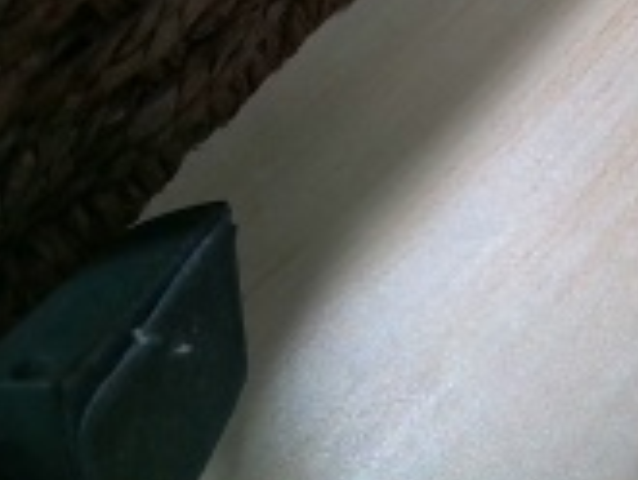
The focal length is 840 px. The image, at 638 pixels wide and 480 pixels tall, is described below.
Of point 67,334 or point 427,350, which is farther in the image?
point 427,350

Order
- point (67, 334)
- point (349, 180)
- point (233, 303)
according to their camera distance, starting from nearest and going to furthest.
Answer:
1. point (67, 334)
2. point (233, 303)
3. point (349, 180)

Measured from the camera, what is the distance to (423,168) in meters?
0.12

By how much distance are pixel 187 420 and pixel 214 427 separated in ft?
0.04

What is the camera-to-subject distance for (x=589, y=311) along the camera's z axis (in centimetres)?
10.3

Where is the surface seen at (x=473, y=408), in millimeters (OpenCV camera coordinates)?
(19, 20, 100)

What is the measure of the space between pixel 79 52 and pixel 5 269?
0.02 metres

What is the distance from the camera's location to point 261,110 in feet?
0.40

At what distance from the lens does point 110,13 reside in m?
0.09

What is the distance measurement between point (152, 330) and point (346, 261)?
0.04m

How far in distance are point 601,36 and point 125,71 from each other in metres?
0.07

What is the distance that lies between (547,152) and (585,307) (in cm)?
2.3

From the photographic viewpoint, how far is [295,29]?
0.12m

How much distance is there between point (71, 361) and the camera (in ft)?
0.22

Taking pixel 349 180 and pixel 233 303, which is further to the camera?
pixel 349 180

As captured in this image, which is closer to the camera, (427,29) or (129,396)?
(129,396)

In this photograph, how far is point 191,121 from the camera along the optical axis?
0.11 metres

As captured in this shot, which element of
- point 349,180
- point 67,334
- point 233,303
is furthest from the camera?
point 349,180

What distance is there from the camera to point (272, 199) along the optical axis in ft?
0.38

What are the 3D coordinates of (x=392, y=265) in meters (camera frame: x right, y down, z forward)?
(0.010, 0.003, 0.110)

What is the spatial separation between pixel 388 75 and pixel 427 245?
0.092 feet

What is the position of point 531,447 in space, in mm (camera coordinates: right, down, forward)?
(25, 24, 97)

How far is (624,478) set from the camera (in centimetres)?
9.4
